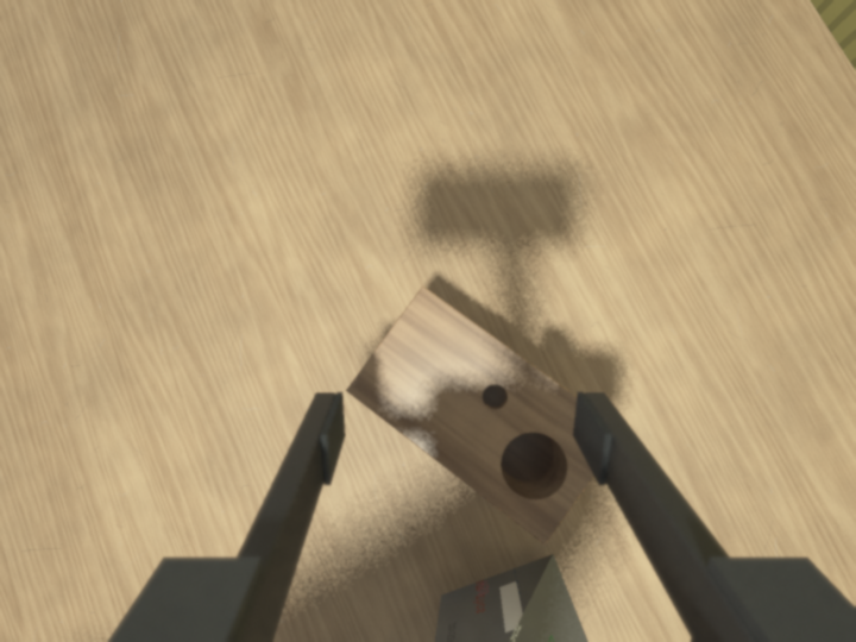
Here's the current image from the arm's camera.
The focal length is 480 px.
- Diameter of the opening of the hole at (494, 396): 1.1 centimeters
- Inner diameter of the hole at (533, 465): 2.7 centimeters
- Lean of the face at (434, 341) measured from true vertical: 90°
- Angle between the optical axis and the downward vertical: 8°
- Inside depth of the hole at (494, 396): 1.2 centimeters
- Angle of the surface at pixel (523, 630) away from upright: 25°
